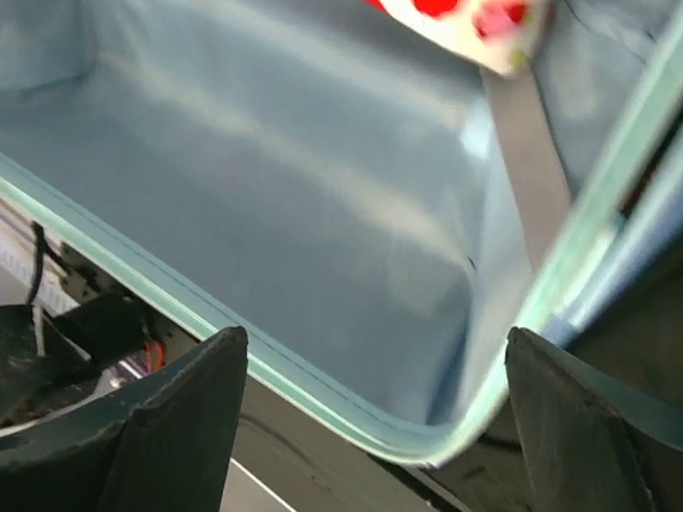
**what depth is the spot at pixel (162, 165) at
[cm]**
38.9 centimetres.

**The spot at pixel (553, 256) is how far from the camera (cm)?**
18.7 centimetres.

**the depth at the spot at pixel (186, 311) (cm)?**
30.1 centimetres.

